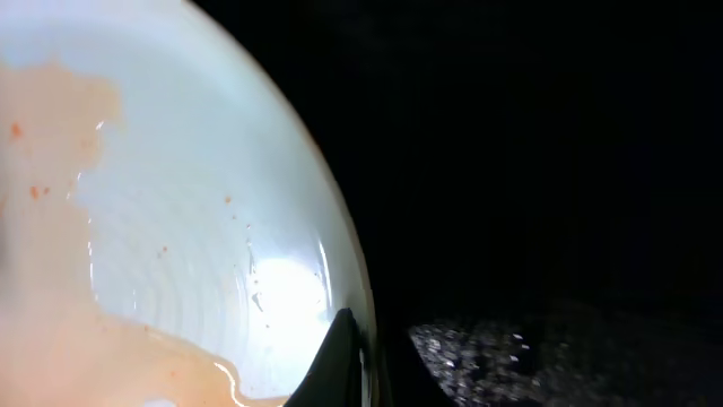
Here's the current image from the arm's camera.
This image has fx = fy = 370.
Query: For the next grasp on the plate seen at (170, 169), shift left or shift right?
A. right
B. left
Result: B.
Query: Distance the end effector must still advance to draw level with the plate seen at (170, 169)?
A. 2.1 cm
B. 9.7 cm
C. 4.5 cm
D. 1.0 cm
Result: A.
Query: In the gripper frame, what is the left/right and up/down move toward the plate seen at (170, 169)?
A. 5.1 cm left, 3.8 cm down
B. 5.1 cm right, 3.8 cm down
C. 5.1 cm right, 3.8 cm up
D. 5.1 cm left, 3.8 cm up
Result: D.
